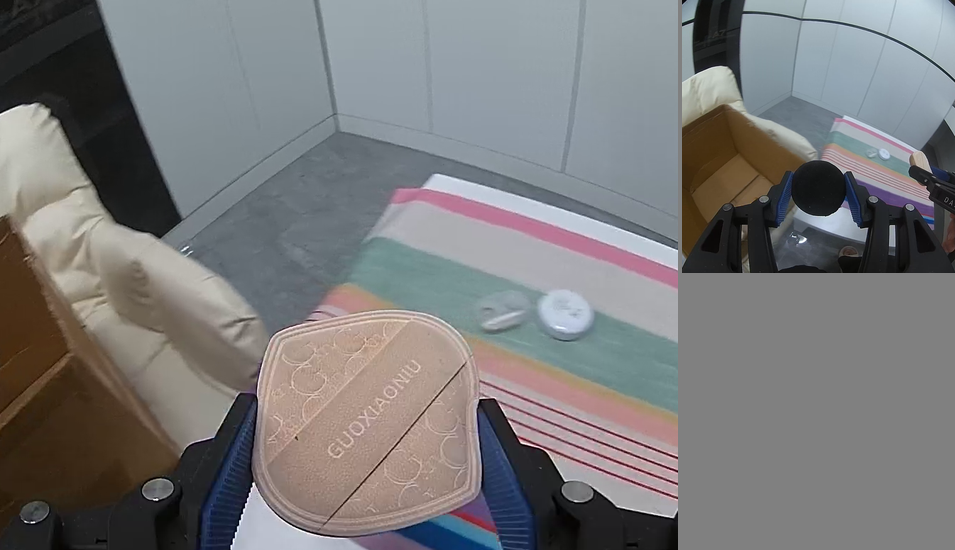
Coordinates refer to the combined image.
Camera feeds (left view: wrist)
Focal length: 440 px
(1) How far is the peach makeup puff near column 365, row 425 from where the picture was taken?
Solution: Depth: 10.3 cm.
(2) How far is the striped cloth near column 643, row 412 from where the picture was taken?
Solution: Depth: 30.6 cm.
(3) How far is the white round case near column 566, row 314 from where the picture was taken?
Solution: Depth: 37.5 cm.
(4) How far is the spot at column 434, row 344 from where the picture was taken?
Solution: Depth: 11.7 cm.
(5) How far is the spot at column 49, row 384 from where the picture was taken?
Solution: Depth: 21.9 cm.
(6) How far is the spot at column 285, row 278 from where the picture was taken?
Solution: Depth: 115.3 cm.
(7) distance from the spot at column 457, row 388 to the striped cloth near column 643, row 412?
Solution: Around 32.2 cm, point to point.
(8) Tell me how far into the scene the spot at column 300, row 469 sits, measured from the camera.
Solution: That's 9.6 cm.
